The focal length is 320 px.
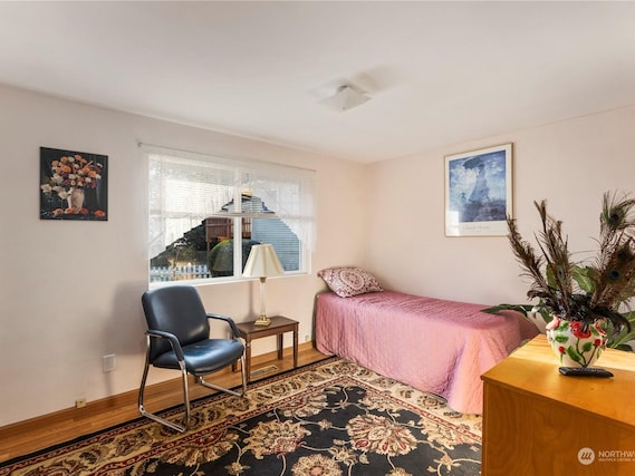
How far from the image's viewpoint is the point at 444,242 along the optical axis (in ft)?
12.0

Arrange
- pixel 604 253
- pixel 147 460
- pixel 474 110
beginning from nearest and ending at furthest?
pixel 604 253 → pixel 147 460 → pixel 474 110

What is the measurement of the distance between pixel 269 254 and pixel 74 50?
2041 millimetres

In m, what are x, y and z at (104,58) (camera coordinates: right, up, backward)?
(-1.21, 1.01, -1.78)

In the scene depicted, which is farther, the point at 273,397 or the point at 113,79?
the point at 273,397

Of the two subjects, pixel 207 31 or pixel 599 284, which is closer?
pixel 599 284

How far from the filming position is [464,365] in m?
2.50

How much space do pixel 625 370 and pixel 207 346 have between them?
2394 millimetres

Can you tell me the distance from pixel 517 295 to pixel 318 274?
2.01 m

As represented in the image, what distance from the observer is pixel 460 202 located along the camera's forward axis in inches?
138

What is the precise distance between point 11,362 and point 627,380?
3229 millimetres

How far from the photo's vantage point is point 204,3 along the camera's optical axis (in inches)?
54.8

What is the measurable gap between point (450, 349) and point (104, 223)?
114 inches

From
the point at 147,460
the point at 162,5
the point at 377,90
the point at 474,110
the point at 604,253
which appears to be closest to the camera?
the point at 604,253

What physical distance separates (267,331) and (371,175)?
2532mm

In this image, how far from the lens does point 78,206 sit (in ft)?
7.59

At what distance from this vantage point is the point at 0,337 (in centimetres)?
202

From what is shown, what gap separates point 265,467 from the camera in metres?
1.83

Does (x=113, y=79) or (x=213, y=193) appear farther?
(x=213, y=193)

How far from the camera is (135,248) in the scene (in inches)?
102

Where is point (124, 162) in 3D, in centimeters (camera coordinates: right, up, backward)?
(-155, 61, -253)

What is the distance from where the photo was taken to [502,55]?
6.03ft

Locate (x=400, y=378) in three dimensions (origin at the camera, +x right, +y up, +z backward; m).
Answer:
(0.74, -1.27, -2.96)
